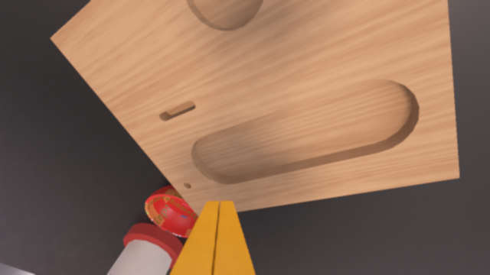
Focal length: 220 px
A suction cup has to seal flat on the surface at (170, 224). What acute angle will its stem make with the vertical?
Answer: approx. 76 degrees
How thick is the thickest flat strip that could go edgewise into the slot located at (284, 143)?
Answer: approx. 4.9 centimeters
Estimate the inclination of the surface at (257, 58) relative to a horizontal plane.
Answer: approx. 0 degrees
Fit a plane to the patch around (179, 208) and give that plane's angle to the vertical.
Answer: approx. 89 degrees
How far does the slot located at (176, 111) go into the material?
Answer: approx. 1.0 centimeters
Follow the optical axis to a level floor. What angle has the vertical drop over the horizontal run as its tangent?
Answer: approx. 54 degrees
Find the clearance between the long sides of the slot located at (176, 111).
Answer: approx. 0.7 centimeters
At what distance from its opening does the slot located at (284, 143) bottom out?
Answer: approx. 1.1 centimeters
